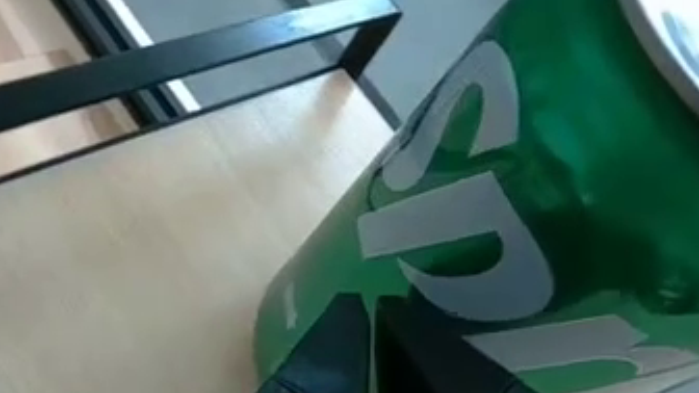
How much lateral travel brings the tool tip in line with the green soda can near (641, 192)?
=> Looks like 1.2 inches to the right.
